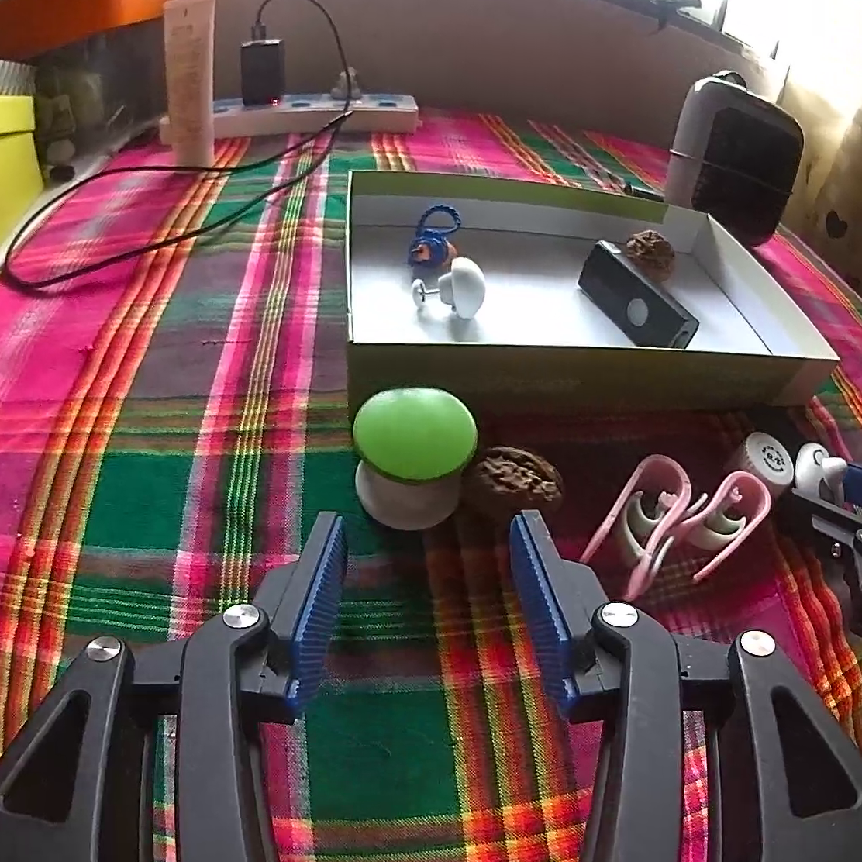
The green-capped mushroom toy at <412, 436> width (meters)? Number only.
0.029
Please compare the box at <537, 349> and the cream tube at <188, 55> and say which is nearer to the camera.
box
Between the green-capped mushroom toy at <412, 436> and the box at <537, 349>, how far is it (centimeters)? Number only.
5.1
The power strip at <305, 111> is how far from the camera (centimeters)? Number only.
37.0
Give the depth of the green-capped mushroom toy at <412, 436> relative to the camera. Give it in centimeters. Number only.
12.6
